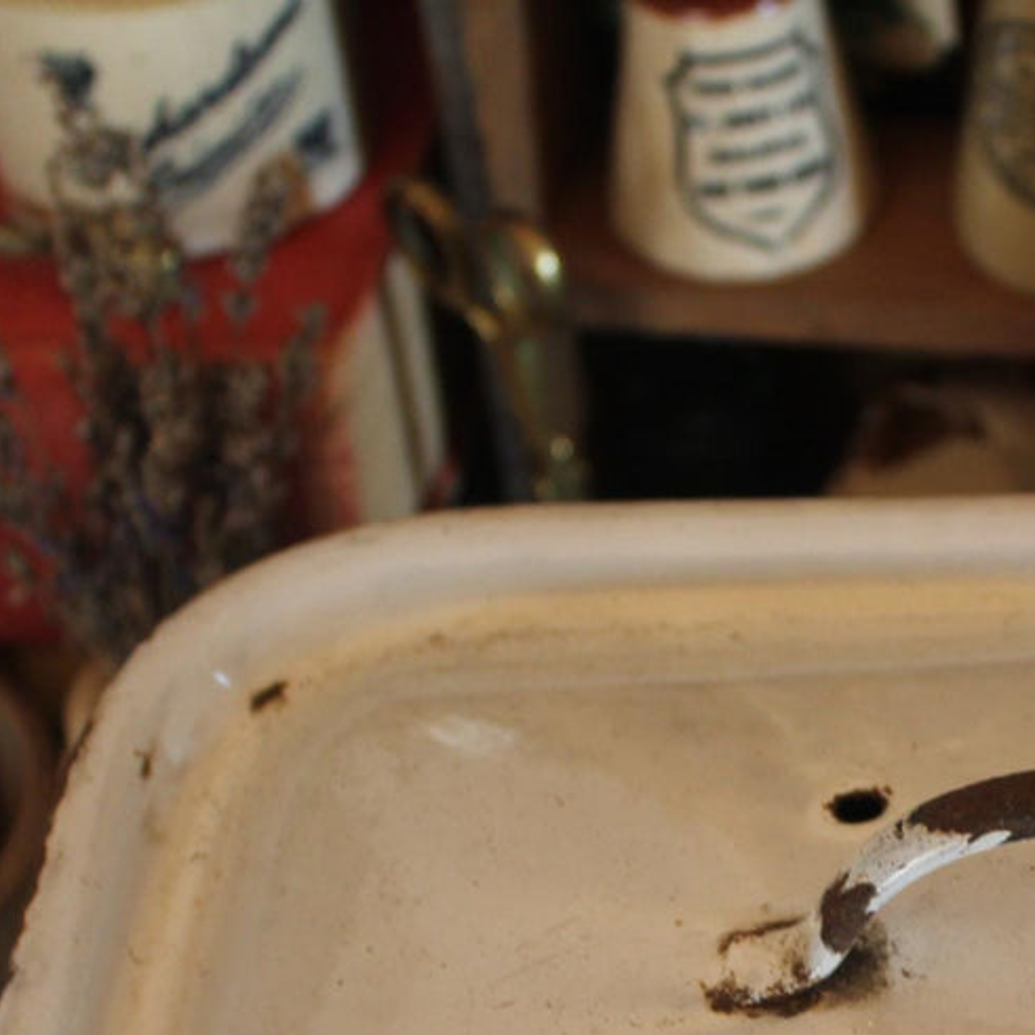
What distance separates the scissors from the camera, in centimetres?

Roughly 75.3 cm

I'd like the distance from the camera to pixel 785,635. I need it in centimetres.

Roughly 65.5 cm

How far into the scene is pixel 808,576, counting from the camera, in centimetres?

Roughly 66.0 cm

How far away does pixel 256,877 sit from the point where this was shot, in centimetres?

Roughly 62.5 cm

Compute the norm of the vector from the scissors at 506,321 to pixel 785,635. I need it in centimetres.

Roughly 13.4 cm

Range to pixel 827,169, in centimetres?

Roughly 81.1 cm

